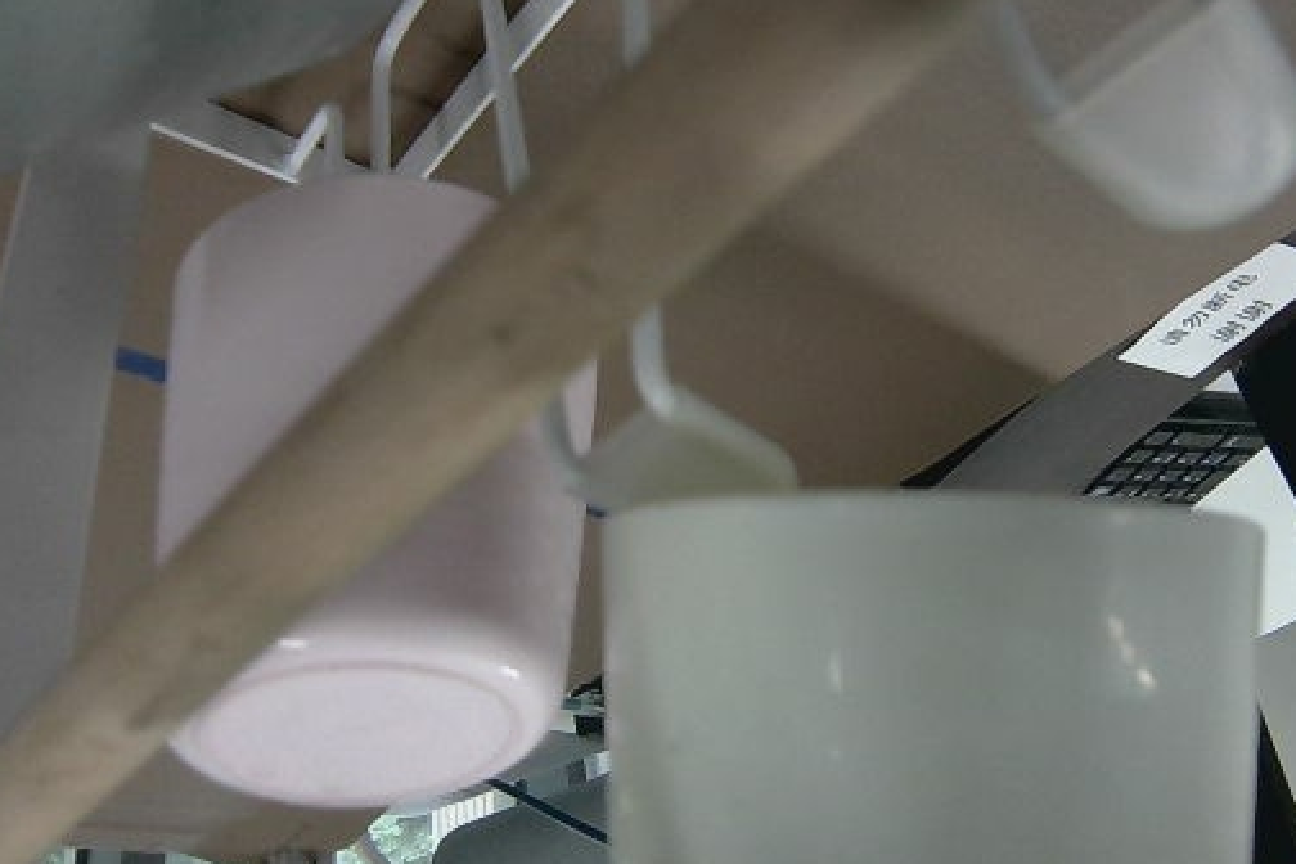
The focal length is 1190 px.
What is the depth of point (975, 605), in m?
0.092
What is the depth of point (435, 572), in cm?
16.1
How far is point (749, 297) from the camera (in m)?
0.363
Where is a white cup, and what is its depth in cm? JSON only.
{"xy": [937, 734], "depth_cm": 9.1}
